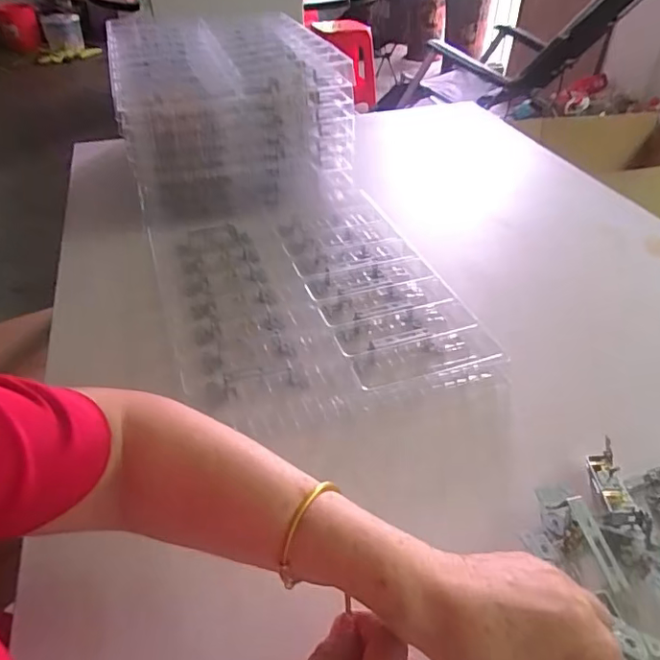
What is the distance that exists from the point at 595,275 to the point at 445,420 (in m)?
0.404

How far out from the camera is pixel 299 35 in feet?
3.159

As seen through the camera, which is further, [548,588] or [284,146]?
[284,146]

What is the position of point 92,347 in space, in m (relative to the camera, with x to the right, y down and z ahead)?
(-0.286, 0.021, 0.651)

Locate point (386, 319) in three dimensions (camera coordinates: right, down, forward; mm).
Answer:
(67, -12, 649)

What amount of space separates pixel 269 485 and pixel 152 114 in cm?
60.4

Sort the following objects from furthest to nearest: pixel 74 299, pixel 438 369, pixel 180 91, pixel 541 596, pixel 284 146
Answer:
pixel 284 146 → pixel 180 91 → pixel 74 299 → pixel 438 369 → pixel 541 596

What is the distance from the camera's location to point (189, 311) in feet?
2.222

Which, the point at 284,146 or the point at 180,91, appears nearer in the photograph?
the point at 180,91

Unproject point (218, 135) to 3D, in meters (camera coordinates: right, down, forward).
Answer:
(-0.166, -0.289, 0.804)

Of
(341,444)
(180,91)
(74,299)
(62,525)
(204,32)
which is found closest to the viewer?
(62,525)

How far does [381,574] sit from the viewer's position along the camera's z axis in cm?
30.0

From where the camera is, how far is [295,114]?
83.2 centimetres

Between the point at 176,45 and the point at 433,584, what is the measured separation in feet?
2.933

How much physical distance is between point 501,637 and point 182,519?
0.198 meters

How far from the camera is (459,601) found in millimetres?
288

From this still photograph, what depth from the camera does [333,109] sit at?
849 millimetres

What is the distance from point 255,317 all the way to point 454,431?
0.269 metres

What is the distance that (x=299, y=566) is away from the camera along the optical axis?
32.4 cm

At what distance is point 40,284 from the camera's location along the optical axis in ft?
7.006

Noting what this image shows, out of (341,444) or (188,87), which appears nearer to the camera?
(341,444)

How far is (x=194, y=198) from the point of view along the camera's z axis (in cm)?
83.1

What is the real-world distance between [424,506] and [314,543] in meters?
0.185
